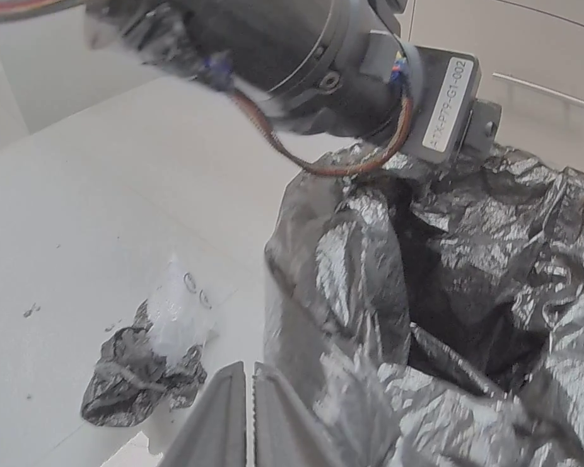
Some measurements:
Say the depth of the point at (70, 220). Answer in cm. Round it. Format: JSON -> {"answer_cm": 49}
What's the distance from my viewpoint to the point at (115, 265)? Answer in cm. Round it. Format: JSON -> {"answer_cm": 43}
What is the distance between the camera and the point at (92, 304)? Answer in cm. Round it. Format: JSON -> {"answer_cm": 39}
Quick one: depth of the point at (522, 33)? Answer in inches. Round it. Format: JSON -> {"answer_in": 15}
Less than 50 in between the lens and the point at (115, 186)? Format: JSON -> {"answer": true}
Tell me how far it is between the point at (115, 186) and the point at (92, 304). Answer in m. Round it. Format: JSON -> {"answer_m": 0.26}
